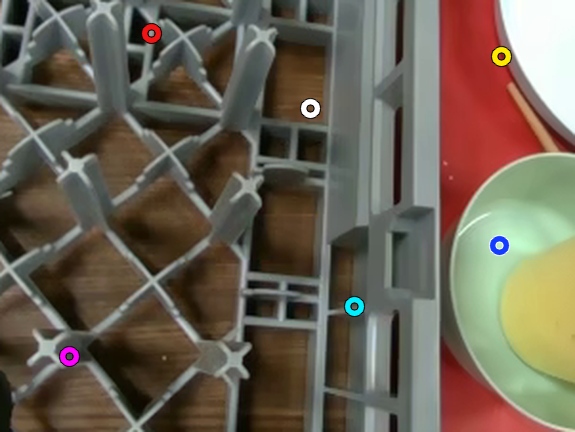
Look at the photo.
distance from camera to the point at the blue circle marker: 30.8 cm
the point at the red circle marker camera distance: 27.8 cm
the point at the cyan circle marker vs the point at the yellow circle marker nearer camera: The point at the cyan circle marker
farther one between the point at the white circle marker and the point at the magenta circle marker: The point at the white circle marker
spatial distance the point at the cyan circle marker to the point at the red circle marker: 15.0 cm
